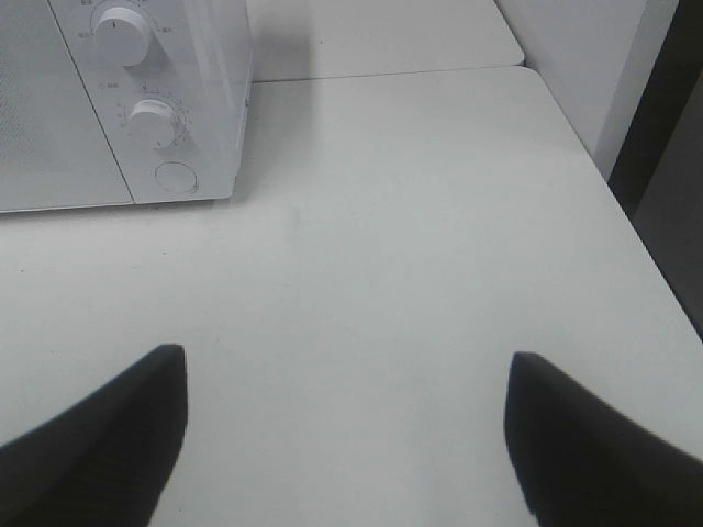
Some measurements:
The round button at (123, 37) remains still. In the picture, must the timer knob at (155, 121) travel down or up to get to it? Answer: up
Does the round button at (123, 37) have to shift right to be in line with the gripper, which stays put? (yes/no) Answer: yes
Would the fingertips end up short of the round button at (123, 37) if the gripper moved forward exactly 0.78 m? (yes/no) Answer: no
